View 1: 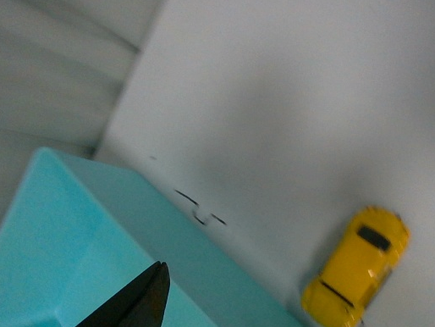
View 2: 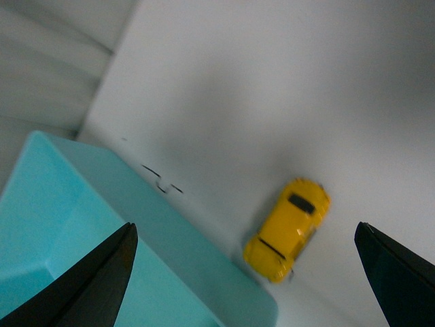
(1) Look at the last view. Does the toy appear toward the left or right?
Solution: right
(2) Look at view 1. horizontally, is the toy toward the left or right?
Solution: right
